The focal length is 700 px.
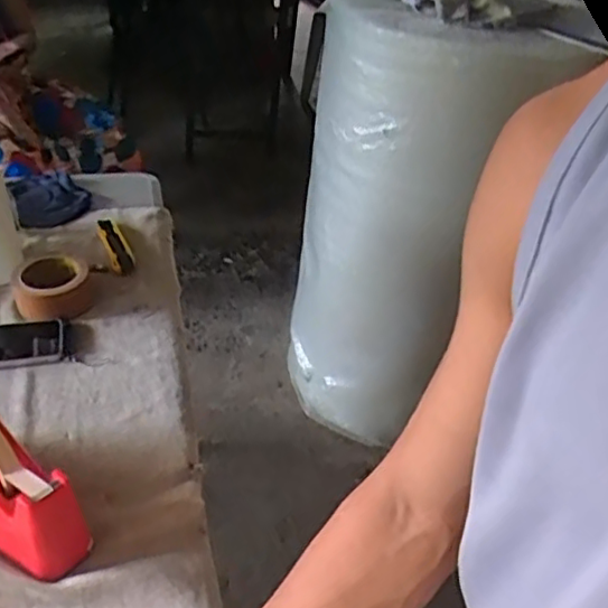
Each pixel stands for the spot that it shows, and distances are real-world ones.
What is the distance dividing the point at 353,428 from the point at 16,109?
1.286 m

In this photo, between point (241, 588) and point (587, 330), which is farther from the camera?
point (241, 588)

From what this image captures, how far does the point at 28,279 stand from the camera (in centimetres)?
92.6

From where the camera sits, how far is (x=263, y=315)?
2.190 m

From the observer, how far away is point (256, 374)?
6.611 ft

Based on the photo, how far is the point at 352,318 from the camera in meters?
1.610

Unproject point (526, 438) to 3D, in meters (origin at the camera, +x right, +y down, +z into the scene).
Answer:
(0.093, 0.056, 0.293)

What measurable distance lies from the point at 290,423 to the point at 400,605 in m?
1.431

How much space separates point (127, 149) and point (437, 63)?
3.783 ft

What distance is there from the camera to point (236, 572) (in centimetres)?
161.0

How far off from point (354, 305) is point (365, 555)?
116.0cm

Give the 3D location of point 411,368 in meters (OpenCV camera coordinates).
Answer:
(0.239, 0.145, 1.555)

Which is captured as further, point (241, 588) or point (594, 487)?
point (241, 588)

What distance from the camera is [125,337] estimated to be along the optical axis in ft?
3.054

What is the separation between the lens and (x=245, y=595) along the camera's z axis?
61.73 inches

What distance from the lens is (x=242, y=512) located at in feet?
5.577

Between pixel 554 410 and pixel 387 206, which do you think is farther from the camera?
pixel 387 206

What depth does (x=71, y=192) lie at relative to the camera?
1.189 m

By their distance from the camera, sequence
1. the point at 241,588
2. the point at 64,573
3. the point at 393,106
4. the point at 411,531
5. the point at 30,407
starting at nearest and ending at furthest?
1. the point at 411,531
2. the point at 64,573
3. the point at 30,407
4. the point at 393,106
5. the point at 241,588

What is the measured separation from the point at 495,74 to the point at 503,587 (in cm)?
113.1

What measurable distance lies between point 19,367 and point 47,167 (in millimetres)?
1150

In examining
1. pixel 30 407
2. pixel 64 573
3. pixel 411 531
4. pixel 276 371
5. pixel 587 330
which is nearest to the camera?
pixel 587 330

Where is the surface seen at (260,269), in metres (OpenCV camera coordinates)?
(-0.149, -0.118, 2.371)
